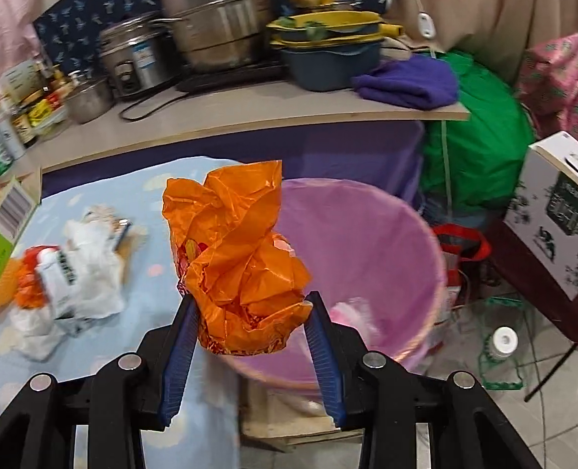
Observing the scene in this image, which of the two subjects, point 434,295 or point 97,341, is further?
point 97,341

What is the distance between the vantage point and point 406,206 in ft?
1.057

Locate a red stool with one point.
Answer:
(538, 296)

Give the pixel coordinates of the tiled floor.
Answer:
[573,407]

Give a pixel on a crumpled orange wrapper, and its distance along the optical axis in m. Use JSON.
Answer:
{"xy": [240, 251], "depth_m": 0.117}

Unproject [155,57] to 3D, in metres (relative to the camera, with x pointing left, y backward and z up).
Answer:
(0.377, -0.739, 0.523)

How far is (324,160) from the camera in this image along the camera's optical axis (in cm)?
66.2

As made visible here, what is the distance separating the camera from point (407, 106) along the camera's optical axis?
1.531ft

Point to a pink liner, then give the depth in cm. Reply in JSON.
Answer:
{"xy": [405, 236], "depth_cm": 33.0}

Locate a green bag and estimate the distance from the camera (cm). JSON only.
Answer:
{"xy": [475, 141], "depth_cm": 56.0}

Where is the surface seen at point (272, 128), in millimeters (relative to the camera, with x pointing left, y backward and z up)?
(32, -613, 218)

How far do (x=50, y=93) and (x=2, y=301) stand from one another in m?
1.024

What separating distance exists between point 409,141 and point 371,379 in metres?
0.629

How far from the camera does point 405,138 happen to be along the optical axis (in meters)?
0.604

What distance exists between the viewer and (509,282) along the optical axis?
0.579 meters

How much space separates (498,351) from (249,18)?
33.99 inches

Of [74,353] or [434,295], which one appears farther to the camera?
[74,353]

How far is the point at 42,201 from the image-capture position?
533mm

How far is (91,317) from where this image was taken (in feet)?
0.885

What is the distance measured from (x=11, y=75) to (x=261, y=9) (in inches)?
43.60

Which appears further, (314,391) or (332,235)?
(332,235)

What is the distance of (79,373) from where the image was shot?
251mm
